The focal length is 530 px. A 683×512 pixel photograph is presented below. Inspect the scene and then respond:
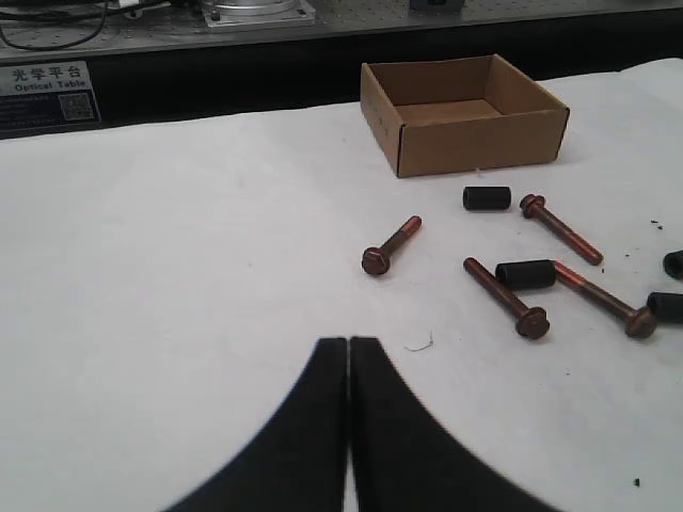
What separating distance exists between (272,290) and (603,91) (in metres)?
0.486

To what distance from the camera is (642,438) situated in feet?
0.828

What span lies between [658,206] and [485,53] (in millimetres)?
337

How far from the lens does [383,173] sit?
0.460 m

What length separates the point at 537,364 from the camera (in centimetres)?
28.8

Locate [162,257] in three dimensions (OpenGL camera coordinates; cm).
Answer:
(-12.4, -1.7, -36.4)

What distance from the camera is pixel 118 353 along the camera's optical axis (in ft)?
0.966

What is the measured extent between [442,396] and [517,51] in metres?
0.549

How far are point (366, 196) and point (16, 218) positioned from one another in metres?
0.268

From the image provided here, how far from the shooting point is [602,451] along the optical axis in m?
0.247

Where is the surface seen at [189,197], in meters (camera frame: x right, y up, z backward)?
(-0.124, 0.029, -0.428)

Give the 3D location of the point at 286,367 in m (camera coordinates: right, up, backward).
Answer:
(-0.030, -0.073, -0.286)

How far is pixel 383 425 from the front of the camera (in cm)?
8.0

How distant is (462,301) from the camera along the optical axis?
0.329 metres

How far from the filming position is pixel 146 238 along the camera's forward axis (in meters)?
0.382

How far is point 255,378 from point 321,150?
265 mm

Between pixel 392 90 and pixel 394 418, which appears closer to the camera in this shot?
pixel 394 418

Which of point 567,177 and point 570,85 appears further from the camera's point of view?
point 570,85

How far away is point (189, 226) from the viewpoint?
1.294 feet

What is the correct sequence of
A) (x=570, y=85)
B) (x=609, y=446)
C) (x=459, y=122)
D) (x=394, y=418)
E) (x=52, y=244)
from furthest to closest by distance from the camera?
1. (x=570, y=85)
2. (x=459, y=122)
3. (x=52, y=244)
4. (x=609, y=446)
5. (x=394, y=418)

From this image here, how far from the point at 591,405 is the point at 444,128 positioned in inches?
9.56

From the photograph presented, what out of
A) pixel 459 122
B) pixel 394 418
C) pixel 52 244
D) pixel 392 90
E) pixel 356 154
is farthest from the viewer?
pixel 392 90

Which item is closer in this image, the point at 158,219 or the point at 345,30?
the point at 158,219
